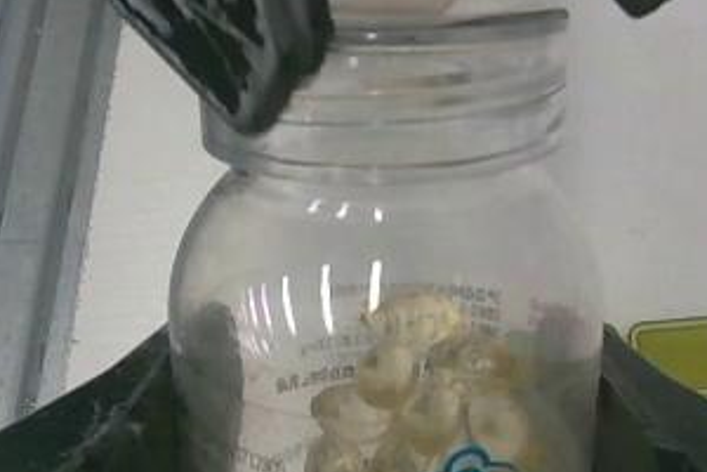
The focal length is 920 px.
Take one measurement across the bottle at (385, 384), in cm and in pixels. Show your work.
Physical size ≈ 4.6 cm
Edge pixels: (180, 384), (597, 384)
Size in pixels = 597 − 180 = 417 px
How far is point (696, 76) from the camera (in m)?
0.40
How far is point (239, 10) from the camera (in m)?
0.07
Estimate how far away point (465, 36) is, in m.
0.08
